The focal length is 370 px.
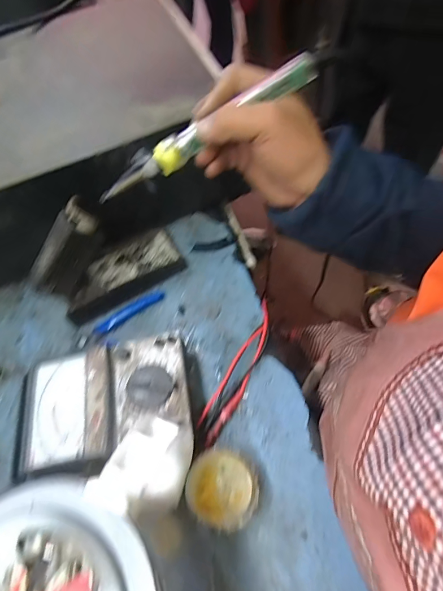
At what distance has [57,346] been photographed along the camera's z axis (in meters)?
0.45

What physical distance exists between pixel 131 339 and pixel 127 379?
0.08 m

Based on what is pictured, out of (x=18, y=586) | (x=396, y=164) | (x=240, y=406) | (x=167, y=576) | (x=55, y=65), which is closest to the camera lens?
(x=18, y=586)

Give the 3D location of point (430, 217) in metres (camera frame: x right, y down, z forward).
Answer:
(0.190, -0.071, 0.337)

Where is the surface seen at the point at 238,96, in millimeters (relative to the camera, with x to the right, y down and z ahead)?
(14, -168, 314)

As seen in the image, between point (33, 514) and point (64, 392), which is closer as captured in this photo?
point (33, 514)

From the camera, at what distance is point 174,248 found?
19.63 inches

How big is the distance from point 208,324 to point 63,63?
43.3 centimetres

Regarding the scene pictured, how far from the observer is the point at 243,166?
35.8 cm

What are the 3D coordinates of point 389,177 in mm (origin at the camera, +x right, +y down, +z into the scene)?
(149, -105, 330)

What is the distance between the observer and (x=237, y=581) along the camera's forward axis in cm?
30.9

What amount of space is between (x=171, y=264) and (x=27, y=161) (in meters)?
0.20

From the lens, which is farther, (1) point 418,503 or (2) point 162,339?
(2) point 162,339

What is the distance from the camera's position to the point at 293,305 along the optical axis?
1.29 m

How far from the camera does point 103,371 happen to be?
373 mm

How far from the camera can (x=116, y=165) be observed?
423mm

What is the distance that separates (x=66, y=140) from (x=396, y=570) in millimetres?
475

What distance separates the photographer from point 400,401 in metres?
0.24

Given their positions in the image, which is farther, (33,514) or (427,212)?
(427,212)

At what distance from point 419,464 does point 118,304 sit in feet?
1.22

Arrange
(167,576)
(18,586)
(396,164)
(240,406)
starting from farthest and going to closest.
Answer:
(240,406) > (396,164) > (167,576) > (18,586)

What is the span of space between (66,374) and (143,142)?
26.8cm

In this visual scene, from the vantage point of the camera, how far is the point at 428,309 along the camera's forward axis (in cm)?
26.2
